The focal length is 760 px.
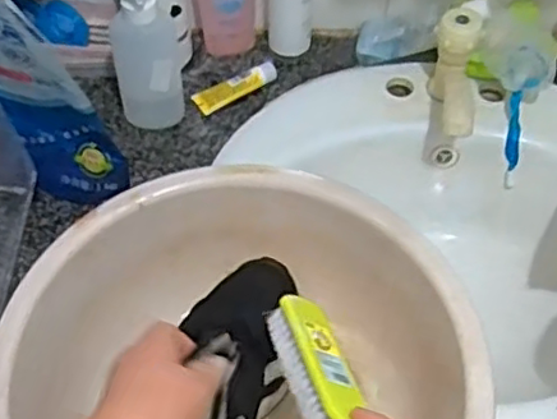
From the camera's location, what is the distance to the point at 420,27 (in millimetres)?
851

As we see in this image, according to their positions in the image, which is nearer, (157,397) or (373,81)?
(157,397)

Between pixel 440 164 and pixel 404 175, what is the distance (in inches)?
1.57

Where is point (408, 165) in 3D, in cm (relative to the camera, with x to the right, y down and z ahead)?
(13.9, -4.6, 82.5)

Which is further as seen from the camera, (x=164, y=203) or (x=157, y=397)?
(x=164, y=203)

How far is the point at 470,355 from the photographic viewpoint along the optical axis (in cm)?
50.3

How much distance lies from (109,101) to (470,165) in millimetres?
397

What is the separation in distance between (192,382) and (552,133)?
54.7cm

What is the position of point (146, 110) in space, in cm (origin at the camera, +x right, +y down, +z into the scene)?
(-13.7, -10.1, 79.0)

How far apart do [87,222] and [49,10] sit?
1.135 ft

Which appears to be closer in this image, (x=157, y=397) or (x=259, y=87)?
(x=157, y=397)

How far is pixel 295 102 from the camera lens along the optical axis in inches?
32.75

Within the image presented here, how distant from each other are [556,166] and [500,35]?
152 mm

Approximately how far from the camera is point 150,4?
2.282 ft

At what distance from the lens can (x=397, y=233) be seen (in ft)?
1.82

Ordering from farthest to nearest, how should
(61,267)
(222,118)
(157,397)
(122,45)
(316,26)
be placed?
(316,26), (222,118), (122,45), (61,267), (157,397)

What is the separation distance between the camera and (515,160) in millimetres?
806

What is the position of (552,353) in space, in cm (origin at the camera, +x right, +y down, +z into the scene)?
(27.1, 14.3, 74.7)

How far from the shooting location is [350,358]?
2.013 feet

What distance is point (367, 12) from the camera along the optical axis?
0.90 meters

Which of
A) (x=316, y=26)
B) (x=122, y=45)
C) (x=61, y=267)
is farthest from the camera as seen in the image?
(x=316, y=26)

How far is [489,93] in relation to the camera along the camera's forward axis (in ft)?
2.79

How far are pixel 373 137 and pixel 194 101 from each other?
195mm
